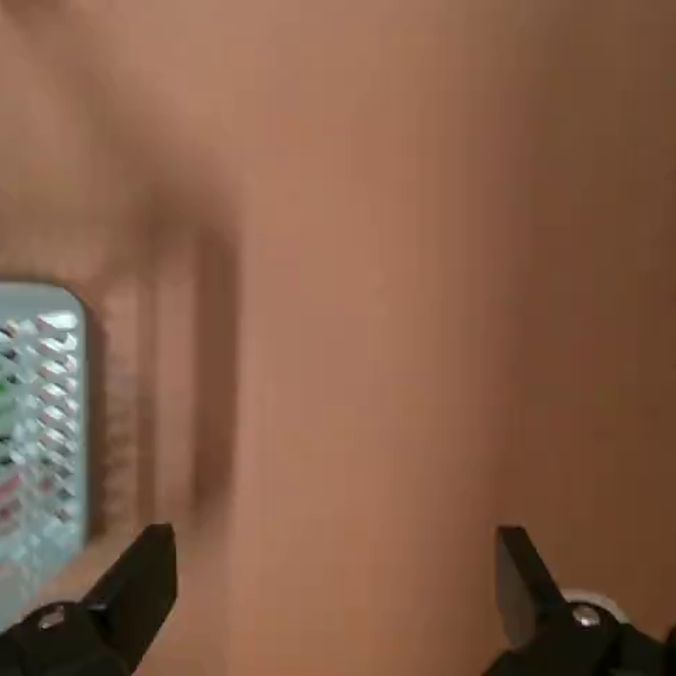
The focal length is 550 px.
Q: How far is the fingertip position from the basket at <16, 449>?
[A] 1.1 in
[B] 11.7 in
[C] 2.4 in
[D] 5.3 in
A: B
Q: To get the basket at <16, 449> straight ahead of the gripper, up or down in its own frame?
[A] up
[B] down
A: B
